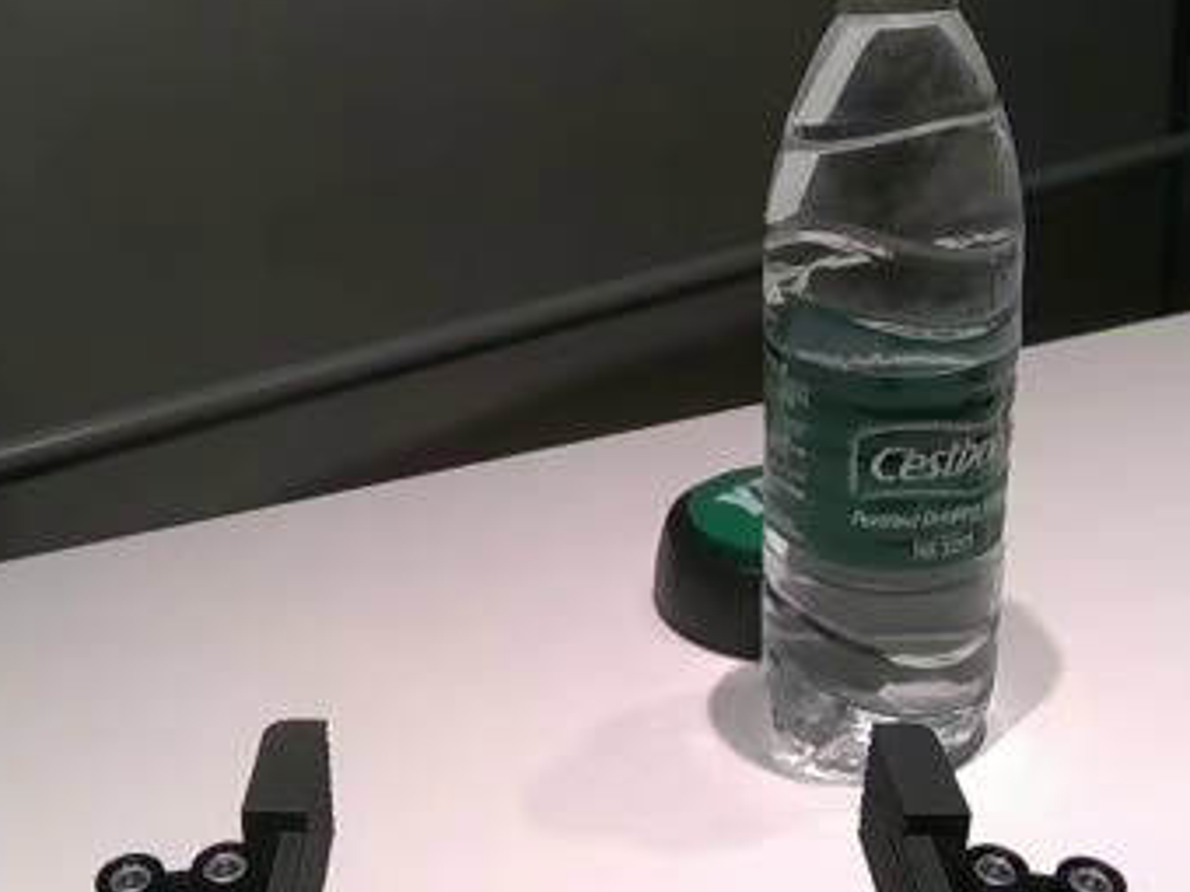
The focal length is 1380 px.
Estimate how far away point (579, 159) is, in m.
1.093
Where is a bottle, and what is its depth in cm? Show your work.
Pixel: (894, 215)
Edge pixels: (768, 334), (1016, 334)
Span in pixels = 1016 - 768 = 248 px
Real span: about 6.0 cm
Depth = focal length * real span / span in pixels = 1380 * 6.0 / 248 = 33.4 cm
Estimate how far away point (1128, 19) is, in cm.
135.0
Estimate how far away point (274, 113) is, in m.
0.964
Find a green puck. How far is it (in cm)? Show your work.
Pixel: (715, 529)
Edge pixels: (708, 480), (708, 648)
Span in pixels = 648 - 480 = 168 px
Real span: about 5.7 cm
Depth = focal length * real span / span in pixels = 1380 * 5.7 / 168 = 46.8 cm
